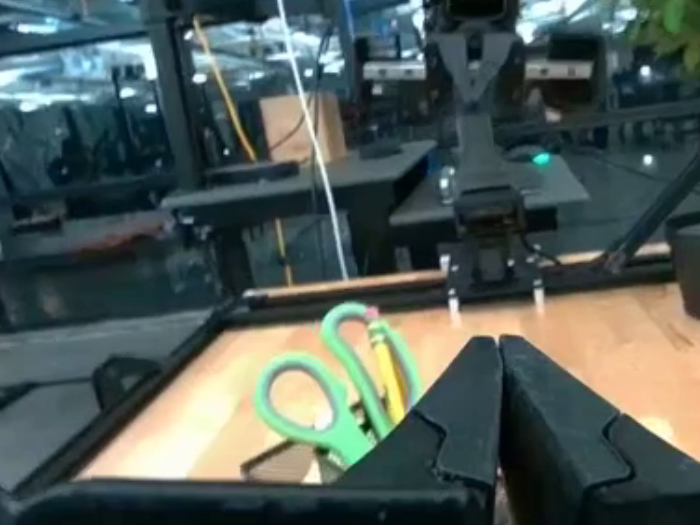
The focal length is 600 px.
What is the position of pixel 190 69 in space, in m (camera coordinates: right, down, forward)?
(-0.302, -0.374, 1.220)

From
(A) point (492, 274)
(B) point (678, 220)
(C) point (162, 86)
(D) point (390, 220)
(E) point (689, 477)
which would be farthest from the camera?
(C) point (162, 86)

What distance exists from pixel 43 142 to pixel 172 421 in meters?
3.635

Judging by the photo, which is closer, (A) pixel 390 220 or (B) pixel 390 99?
(B) pixel 390 99

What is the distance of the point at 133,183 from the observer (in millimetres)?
3745

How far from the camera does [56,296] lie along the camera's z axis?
151.00 inches

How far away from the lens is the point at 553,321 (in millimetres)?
672

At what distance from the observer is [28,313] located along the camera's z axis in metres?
3.873

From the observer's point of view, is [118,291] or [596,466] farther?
[118,291]

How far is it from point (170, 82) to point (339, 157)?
0.411m

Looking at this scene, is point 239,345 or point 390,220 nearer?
point 239,345

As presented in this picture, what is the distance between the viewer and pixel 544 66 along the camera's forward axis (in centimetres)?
43.5

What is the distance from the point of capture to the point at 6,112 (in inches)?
148.10

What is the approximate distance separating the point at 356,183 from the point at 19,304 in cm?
338.7

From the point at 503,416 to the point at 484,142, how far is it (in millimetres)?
676

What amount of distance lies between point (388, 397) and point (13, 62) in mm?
4065

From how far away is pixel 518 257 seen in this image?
2.540ft

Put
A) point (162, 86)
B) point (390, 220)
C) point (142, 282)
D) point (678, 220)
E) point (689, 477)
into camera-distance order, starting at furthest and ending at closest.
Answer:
point (142, 282) > point (162, 86) > point (390, 220) > point (678, 220) > point (689, 477)

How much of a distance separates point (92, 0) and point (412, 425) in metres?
4.057

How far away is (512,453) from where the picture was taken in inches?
3.23

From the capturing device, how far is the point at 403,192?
1.181 meters

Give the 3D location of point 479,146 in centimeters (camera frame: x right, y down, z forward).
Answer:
(15.9, -14.2, 72.1)

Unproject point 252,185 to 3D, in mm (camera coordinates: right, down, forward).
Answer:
(-186, -152, 1228)
